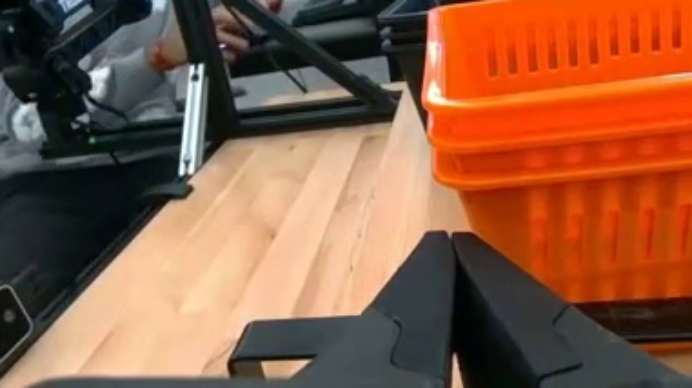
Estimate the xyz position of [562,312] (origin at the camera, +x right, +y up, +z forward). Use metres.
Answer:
(0.027, -0.015, 0.071)

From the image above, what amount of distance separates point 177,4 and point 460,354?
73.0 cm

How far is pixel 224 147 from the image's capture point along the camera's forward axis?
0.795 m

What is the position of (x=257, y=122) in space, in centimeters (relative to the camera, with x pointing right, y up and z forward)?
(-12.0, 10.0, 82.1)

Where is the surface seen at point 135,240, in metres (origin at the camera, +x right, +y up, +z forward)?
(-0.201, -0.043, 0.593)

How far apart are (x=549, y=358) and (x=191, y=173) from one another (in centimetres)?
70.0

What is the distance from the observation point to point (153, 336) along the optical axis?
0.442 metres

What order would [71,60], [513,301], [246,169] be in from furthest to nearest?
1. [71,60]
2. [246,169]
3. [513,301]

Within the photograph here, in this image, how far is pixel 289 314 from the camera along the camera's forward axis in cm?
43.4

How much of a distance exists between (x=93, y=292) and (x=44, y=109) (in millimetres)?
477

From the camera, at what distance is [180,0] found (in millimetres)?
734

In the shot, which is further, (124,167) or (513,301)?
(124,167)

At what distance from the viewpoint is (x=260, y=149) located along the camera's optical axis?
2.495 feet

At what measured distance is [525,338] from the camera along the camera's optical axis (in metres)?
0.066

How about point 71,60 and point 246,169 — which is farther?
point 71,60

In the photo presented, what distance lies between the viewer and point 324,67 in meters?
0.755

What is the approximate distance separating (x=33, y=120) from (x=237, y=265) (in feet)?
1.952

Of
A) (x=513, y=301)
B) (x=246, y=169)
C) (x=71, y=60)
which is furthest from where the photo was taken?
(x=71, y=60)

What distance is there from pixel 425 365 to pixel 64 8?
2.987 ft

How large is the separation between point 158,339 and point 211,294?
0.055 m

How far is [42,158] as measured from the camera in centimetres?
92.7

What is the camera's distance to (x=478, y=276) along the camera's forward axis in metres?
0.084

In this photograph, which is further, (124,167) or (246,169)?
(124,167)
